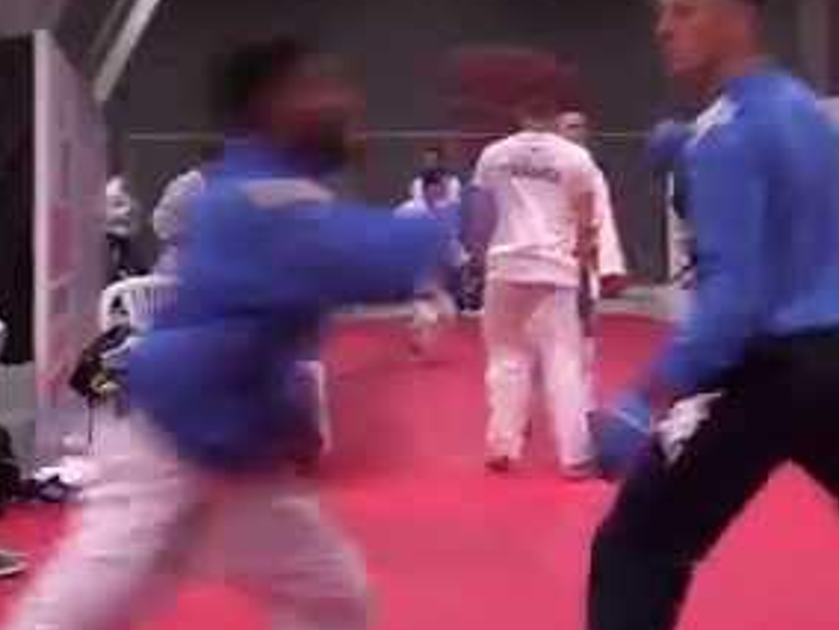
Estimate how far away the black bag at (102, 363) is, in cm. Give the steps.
Edge pixels: (112, 324), (94, 404)
Actual size: about 36.8 cm
Size in the image = sqrt((112 - 94)^2 + (404 - 324)^2) = 82 px
Focal length: about 1760 px
Distance from the camera = focal length * actual size / size in the image = 1760 * 36.8 / 82 = 789.9 cm
